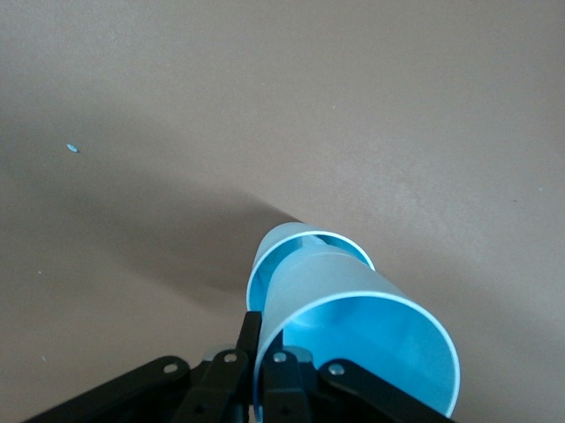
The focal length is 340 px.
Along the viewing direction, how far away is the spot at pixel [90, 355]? 26.4 centimeters or so.
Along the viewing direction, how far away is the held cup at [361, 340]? 17.8 centimeters or so.
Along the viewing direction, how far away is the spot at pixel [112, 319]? 26.1 centimeters or so.
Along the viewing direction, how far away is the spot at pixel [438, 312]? 29.5 centimeters or so.
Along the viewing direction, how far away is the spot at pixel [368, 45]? 25.1 centimeters or so.
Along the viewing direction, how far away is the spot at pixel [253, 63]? 24.4 centimeters or so.
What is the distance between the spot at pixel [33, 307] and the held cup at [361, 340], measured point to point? Close to 24.0 centimeters.
